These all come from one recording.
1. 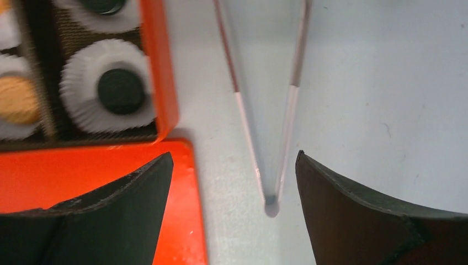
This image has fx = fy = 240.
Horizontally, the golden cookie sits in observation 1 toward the left.
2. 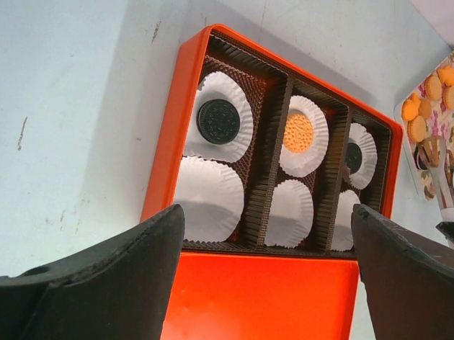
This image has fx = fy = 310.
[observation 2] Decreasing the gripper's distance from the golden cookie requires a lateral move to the right.
